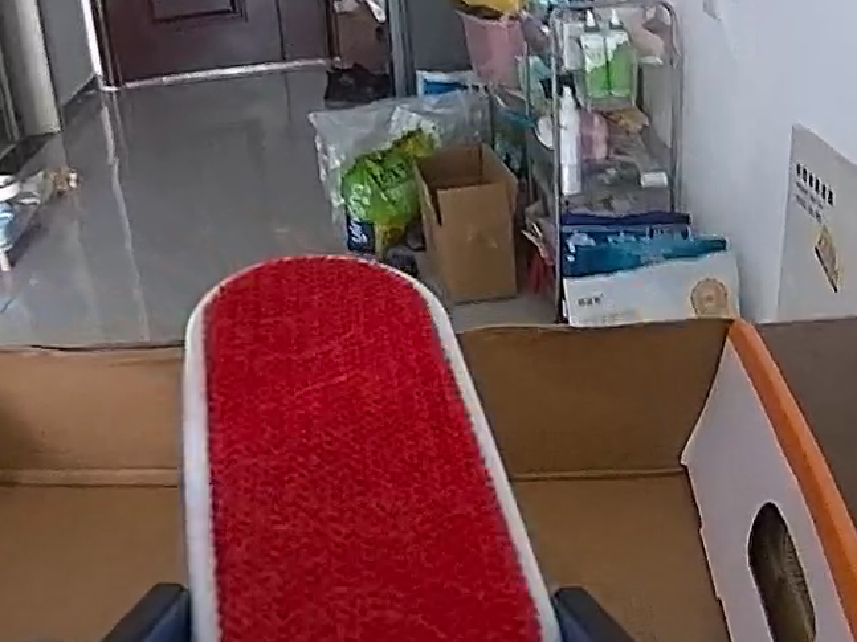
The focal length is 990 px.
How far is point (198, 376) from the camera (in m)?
0.167
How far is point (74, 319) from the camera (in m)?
2.394
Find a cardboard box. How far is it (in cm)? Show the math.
Pixel: (482, 192)
Opposite edges: (424, 228), (513, 218)
Span in pixels = √((513 − 424)² + (228 − 218)²) = 90 px
Actual span ≈ 19.7 cm
Depth = focal length × actual span ÷ span in pixels = 990 × 19.7 ÷ 90 = 216.7 cm
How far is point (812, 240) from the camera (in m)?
1.241
